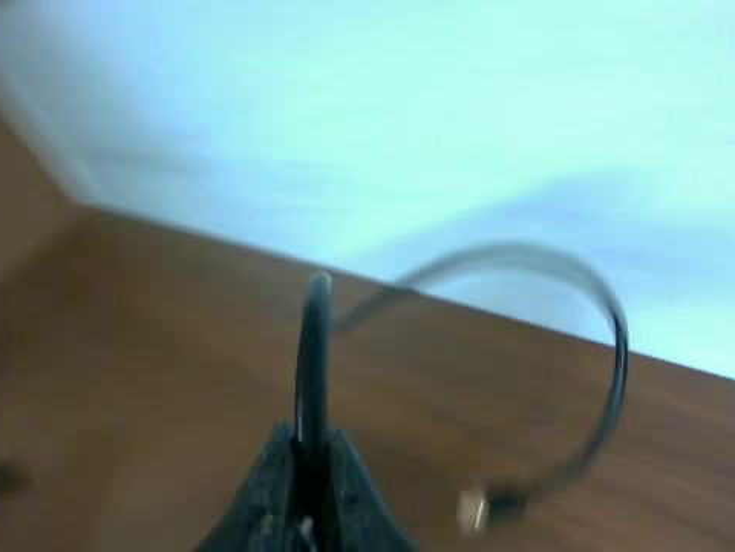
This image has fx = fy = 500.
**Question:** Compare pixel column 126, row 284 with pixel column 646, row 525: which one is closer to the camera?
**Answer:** pixel column 646, row 525

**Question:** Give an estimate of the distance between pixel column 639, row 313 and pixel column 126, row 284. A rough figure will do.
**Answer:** 24 inches

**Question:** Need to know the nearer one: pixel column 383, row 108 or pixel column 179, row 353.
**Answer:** pixel column 383, row 108

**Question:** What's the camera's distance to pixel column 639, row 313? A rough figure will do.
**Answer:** 15 inches

